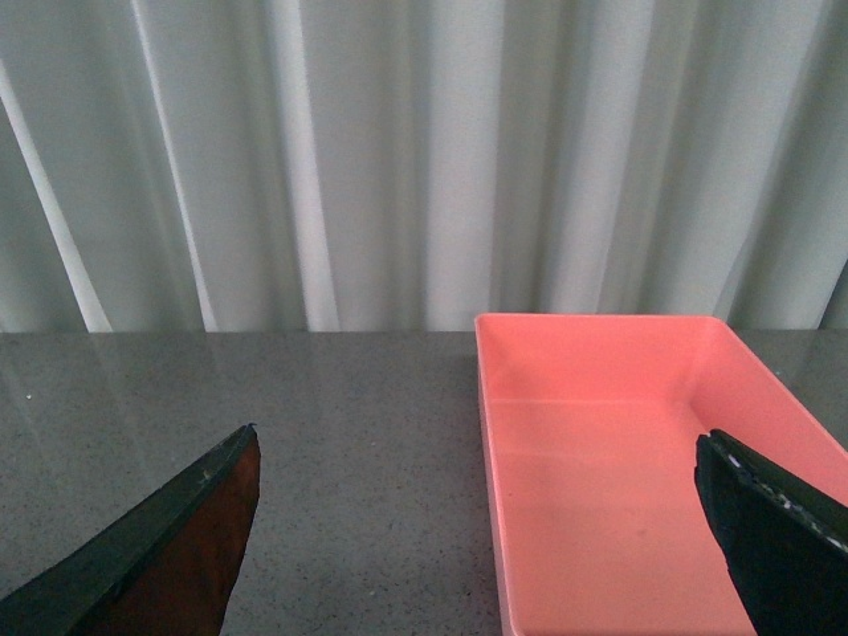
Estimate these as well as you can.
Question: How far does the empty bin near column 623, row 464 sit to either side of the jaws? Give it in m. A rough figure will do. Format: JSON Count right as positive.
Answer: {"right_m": 0.18}

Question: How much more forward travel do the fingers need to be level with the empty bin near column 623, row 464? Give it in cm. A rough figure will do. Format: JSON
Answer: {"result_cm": 29}

